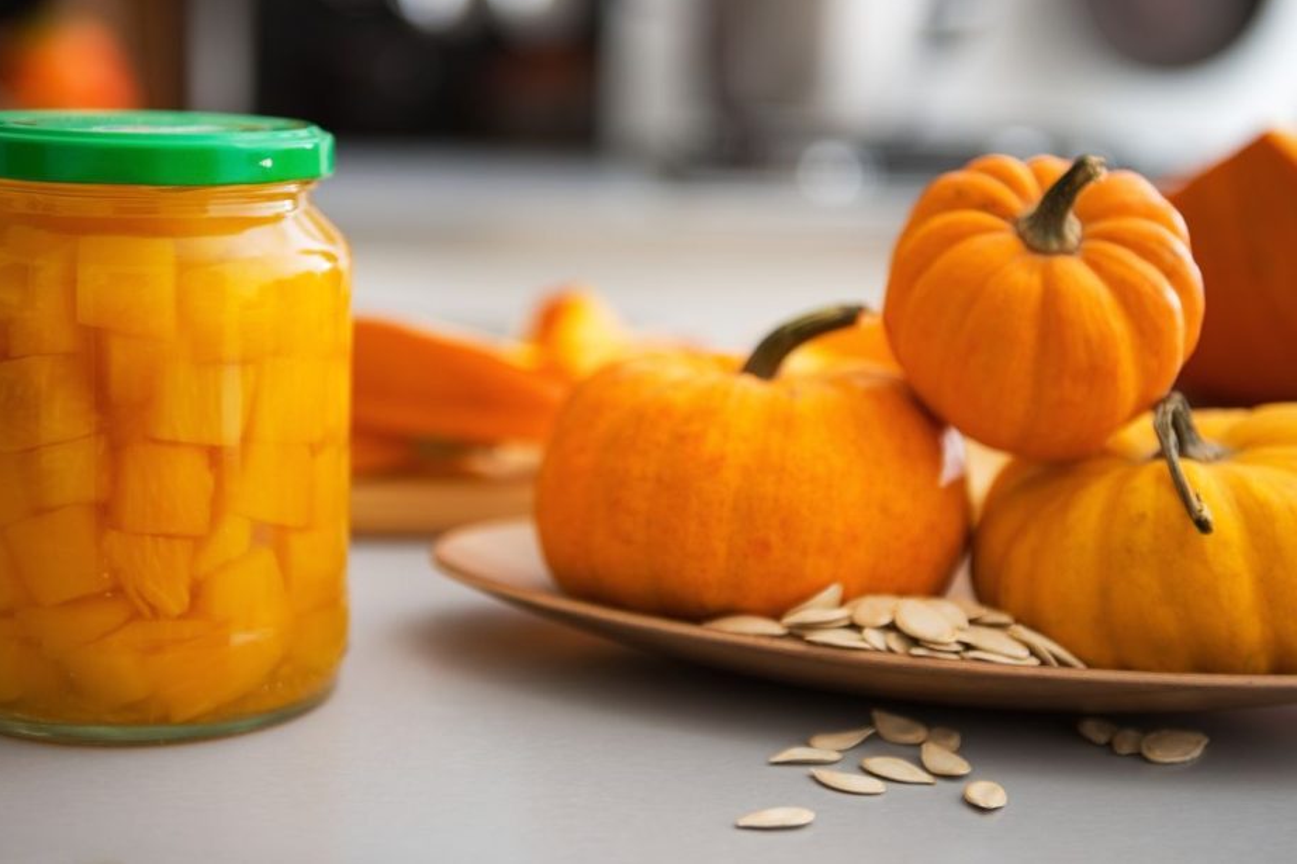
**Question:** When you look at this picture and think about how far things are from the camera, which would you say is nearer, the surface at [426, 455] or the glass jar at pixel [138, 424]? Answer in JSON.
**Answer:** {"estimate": "glass jar at pixel [138, 424]"}

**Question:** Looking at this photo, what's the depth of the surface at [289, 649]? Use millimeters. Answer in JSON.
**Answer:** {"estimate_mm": 576}

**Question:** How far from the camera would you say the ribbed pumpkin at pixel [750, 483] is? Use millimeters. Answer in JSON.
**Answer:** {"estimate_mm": 603}

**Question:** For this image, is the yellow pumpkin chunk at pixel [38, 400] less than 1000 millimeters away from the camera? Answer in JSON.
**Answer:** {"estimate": true}

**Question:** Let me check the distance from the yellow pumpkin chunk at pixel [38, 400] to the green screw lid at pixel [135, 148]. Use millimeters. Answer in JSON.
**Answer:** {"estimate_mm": 53}

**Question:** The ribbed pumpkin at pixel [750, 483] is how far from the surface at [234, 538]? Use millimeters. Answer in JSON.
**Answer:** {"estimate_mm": 114}

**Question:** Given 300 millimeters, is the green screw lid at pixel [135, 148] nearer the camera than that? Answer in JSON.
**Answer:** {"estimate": false}

